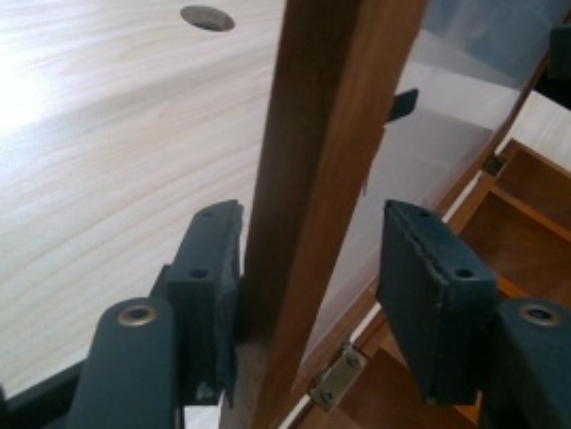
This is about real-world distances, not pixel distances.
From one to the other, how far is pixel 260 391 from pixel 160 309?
3.0 centimetres

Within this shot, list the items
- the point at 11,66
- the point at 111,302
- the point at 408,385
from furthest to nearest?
1. the point at 11,66
2. the point at 111,302
3. the point at 408,385

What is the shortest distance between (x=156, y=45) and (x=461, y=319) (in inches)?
13.57

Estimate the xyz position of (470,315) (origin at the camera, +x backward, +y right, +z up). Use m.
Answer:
(-0.071, 0.028, -0.015)

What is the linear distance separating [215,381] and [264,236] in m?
0.03

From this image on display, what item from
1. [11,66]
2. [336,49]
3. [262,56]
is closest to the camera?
[336,49]

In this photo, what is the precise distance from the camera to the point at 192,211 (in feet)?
0.81

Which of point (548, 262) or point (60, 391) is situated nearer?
point (60, 391)

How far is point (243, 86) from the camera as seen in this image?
0.35 meters

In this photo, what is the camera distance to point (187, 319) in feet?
0.24

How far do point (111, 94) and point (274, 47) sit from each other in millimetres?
167

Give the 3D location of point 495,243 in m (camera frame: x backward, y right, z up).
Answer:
(-0.250, 0.112, -0.015)

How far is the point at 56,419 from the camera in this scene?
0.06 metres

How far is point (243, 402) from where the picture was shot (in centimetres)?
9.3

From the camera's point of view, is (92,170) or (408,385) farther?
(92,170)

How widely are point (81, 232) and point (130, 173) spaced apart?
0.05m

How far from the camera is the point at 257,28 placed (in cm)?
42.5

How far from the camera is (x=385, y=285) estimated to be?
95 millimetres

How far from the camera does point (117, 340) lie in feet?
0.21

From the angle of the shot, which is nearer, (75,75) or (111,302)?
(111,302)

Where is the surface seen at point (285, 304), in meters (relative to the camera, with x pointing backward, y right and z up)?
(-0.074, 0.000, -0.014)

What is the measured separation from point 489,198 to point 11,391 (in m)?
0.24

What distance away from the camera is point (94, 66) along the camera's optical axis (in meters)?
0.31
